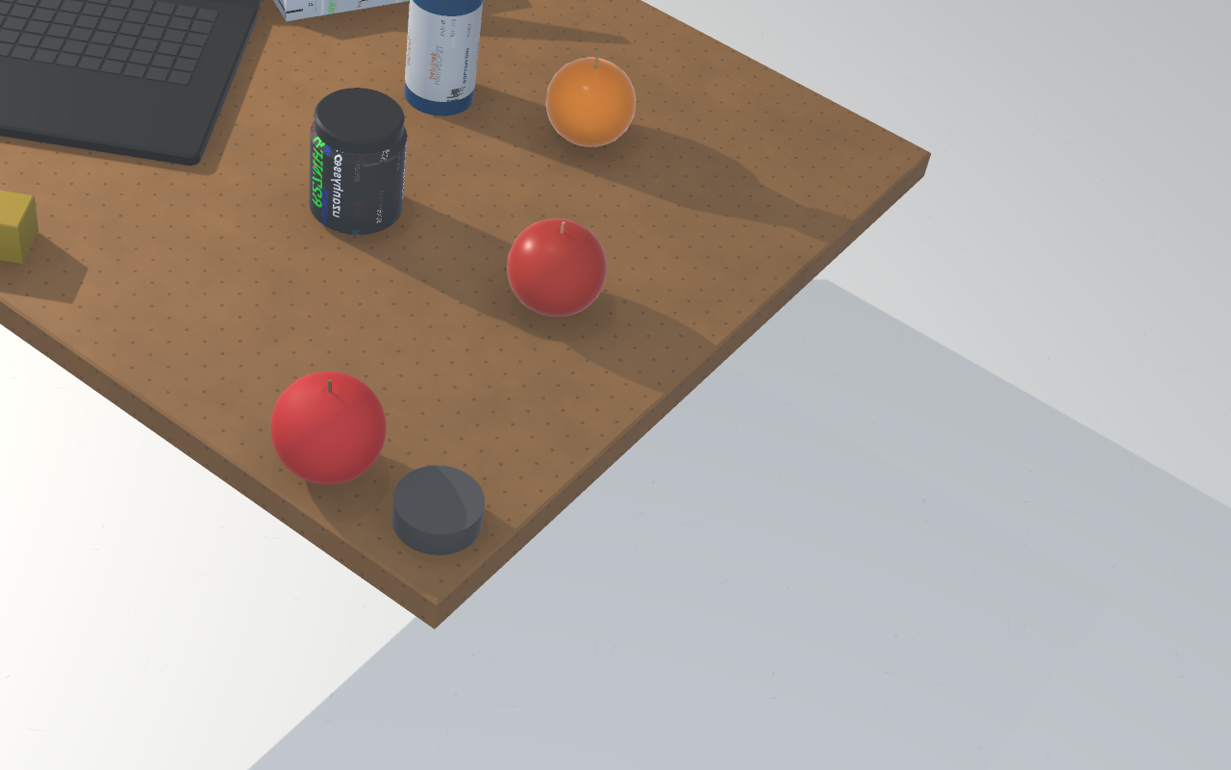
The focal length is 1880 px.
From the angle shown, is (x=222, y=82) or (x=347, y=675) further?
(x=347, y=675)

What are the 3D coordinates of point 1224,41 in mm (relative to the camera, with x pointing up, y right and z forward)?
(587, 1043, 3213)

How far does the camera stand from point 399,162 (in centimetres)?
146.3

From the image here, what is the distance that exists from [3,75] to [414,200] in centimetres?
36.1

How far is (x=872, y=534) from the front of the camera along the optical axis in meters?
2.315

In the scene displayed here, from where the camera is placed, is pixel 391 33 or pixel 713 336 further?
pixel 391 33

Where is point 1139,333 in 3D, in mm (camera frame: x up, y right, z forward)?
(73, 738, 2647)

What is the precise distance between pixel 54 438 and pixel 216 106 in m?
0.819

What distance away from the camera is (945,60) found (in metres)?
3.064

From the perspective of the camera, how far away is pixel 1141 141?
2976 millimetres

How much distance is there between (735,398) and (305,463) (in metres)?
1.237

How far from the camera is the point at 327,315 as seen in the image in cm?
142.9

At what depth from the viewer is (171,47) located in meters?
1.616

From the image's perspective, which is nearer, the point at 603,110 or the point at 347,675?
the point at 603,110

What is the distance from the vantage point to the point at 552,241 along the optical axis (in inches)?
55.75

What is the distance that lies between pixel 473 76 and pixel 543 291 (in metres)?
0.285

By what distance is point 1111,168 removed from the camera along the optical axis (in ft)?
9.557
